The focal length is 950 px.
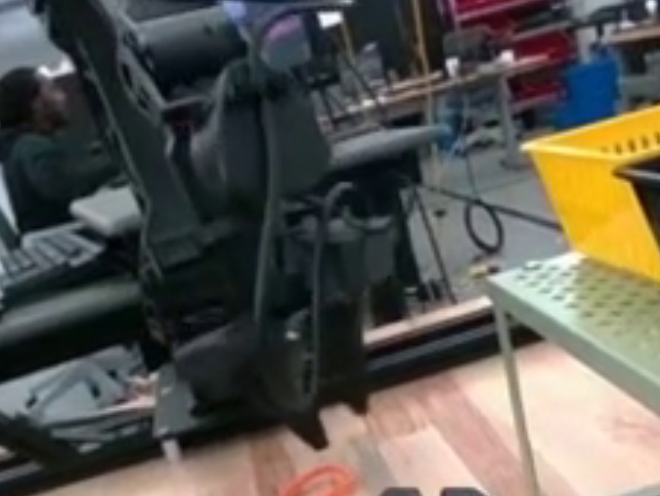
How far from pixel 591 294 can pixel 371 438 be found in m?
0.310

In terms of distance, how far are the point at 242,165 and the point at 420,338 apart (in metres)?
0.360

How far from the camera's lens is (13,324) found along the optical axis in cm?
113.8

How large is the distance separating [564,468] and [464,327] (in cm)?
29.1

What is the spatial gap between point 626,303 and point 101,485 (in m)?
0.489

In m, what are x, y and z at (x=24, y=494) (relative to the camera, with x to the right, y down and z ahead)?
(-0.243, 0.196, 0.743)

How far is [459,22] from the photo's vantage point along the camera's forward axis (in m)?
4.578

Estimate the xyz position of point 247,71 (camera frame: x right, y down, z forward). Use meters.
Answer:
(-0.043, -0.091, 0.518)

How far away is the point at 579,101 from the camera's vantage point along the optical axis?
4708 millimetres

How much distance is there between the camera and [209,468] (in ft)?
2.297

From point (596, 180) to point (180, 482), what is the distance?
0.421 m

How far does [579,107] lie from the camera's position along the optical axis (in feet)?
15.472

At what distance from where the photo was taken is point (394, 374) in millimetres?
780

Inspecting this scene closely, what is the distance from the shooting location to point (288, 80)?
0.522 m

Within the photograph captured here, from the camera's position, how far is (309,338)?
591 mm

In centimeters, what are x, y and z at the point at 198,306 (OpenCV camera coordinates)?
(-9.9, 4.6, 72.0)

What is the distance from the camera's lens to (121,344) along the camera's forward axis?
117.3 cm
